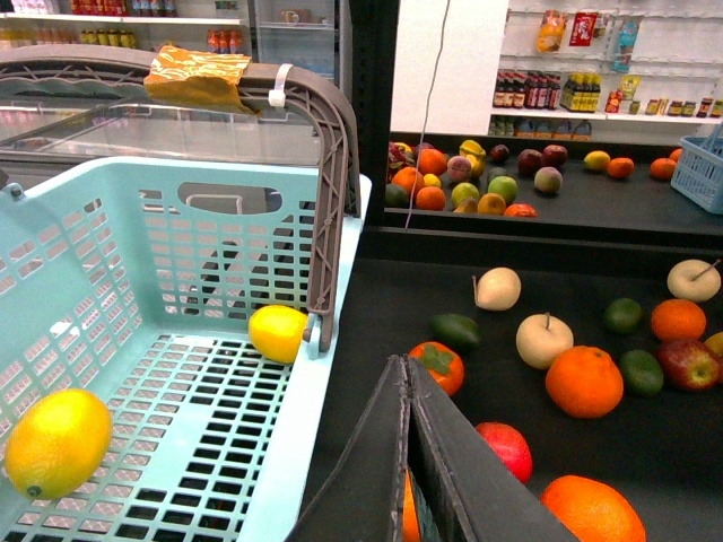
What's the depth to the surface at (444, 398) in millimeters?

82

At what distance from the camera does the surface at (198, 304) appear in millimeters?

499

Depth reading at the surface at (311, 114) in millimeters?

215

depth from camera for the surface at (219, 503)
I need it in millimeters.

344

